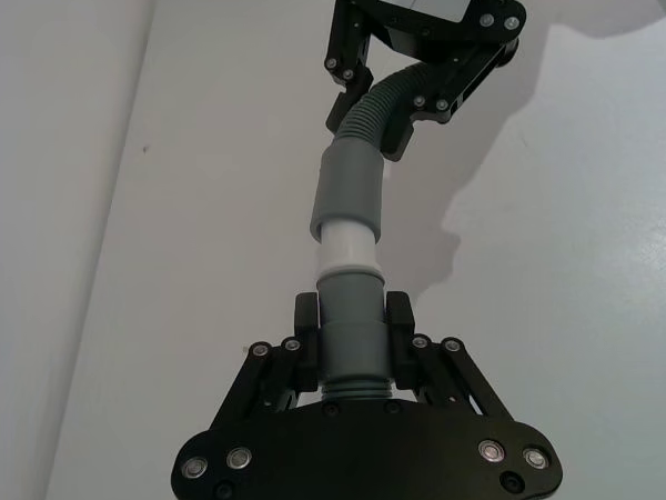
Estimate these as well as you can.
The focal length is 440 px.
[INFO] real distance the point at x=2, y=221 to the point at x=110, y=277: 0.10 m
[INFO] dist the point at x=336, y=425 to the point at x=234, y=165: 0.31 m
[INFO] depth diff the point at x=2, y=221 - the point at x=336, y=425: 0.24 m
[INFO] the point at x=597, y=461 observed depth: 0.19 m
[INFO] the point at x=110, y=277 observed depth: 0.34 m
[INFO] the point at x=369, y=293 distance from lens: 0.15 m
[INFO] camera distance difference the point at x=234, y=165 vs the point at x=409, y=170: 0.06 m
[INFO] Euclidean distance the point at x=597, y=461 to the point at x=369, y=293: 0.14 m
